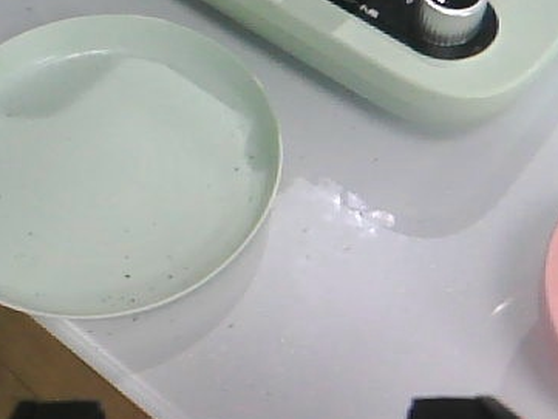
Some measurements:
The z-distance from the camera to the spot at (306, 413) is 34.1 centimetres.
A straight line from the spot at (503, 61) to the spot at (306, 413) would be 18.9 centimetres long.
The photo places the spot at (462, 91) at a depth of 36.2 centimetres.
